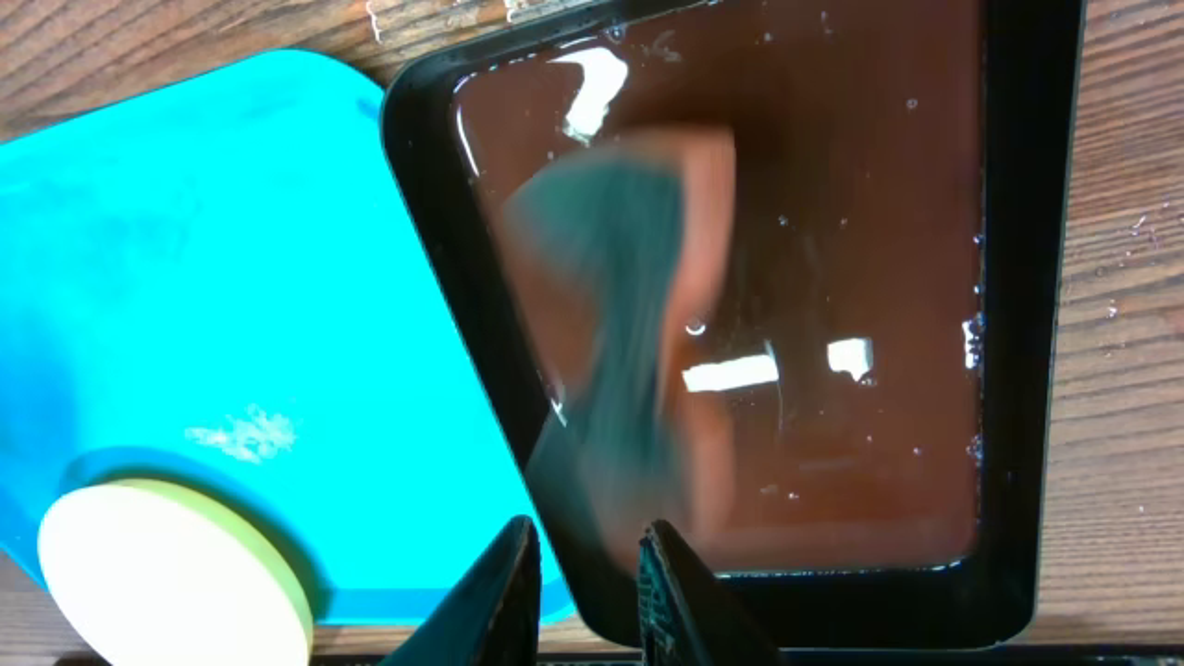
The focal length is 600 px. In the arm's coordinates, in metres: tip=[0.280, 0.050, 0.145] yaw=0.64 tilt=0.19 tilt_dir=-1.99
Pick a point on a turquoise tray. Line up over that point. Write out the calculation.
Turquoise tray: pixel (235, 357)
Spot straight below the gripper: (657, 224)
Error right in the picture ~ -0.205 m
Error up in the picture ~ -0.082 m
Picture right, in the arm's axes = (cos(yaw), sin(yaw)) = (cos(0.64), sin(0.64)) = (0.802, 0.597)
Picture up, in the arm's axes = (-sin(yaw), cos(yaw)) = (-0.597, 0.802)
Move = error right * picture right + error up * picture up = -0.205 * (0.802, 0.597) + (-0.082) * (-0.597, 0.802) = (-0.115, -0.188) m
Target = tip + move = (0.280, 0.050) + (-0.115, -0.188) = (0.165, -0.138) m
Distance to move = sqrt((-0.115)**2 + (-0.188)**2) = 0.220 m
Lined up before the move (within 0.02 m)? 0.220 >= 0.02, so no
